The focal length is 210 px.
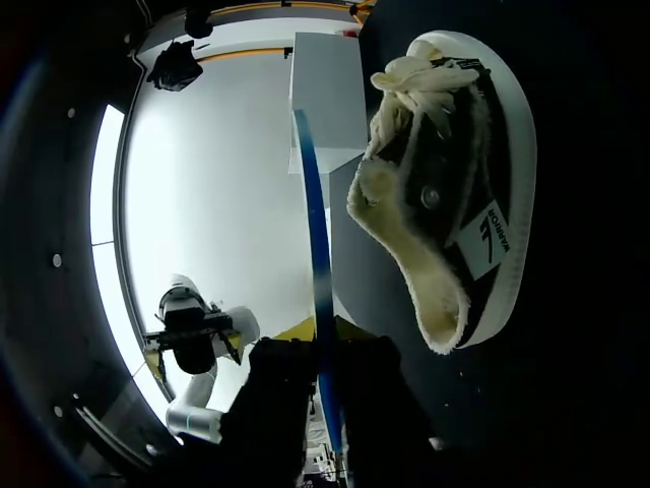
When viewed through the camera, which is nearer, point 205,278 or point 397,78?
point 397,78

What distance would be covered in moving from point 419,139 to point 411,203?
33mm

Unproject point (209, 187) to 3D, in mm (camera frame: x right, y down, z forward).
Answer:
(-861, -398, 1356)

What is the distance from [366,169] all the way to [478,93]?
0.085 m

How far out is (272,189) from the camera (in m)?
1.451

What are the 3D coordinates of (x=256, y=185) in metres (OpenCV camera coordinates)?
(-0.507, -0.402, 1.426)

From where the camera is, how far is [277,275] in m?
1.532

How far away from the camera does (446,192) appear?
0.288ft

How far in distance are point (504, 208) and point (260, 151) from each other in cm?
157.0

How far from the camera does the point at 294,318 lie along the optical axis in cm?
159.4

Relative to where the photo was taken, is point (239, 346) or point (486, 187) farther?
point (239, 346)

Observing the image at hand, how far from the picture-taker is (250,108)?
1.333 m

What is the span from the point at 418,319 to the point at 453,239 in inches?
3.79

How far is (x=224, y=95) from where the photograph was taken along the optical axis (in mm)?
1268

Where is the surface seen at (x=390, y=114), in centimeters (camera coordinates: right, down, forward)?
(4.1, -8.4, 11.8)

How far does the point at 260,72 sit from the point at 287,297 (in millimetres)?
1854

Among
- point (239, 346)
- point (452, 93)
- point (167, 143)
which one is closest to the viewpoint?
point (452, 93)

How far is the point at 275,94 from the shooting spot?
1.349 metres

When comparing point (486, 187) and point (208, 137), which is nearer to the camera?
point (486, 187)

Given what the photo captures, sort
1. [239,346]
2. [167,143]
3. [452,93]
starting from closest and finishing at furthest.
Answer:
[452,93] < [239,346] < [167,143]

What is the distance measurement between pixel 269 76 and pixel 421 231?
1887 millimetres

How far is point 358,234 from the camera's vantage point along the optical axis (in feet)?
1.503

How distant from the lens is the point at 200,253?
1400 mm
